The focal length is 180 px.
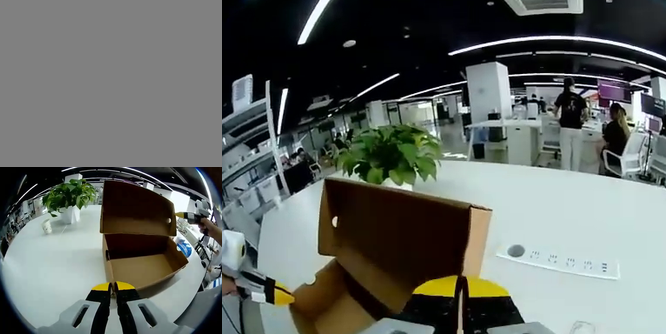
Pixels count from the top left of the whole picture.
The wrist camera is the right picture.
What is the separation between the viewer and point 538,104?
4.820 meters

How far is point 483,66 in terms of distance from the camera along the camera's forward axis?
16.335ft

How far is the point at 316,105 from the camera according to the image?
461.0 centimetres

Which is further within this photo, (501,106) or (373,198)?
(501,106)

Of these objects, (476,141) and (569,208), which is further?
(476,141)

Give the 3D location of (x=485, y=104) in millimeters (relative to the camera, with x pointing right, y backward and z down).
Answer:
(1224, -5289, -1919)

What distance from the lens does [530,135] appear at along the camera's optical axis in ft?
8.929

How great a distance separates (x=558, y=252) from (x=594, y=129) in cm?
272.2

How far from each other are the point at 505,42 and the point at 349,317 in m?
4.494

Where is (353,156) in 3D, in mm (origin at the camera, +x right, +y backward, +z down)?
(-261, -487, -37)

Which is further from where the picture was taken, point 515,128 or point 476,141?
point 476,141

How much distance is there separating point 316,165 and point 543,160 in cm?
553.4

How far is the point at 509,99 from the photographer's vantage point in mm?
5329

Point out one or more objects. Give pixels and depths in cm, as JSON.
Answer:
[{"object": "long white power strip", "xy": [562, 262], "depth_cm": 28.5}]

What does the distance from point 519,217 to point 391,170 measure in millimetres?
411

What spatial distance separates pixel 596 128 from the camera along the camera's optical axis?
2.111m

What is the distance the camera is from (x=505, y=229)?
440mm

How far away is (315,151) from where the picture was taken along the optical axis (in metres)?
4.870
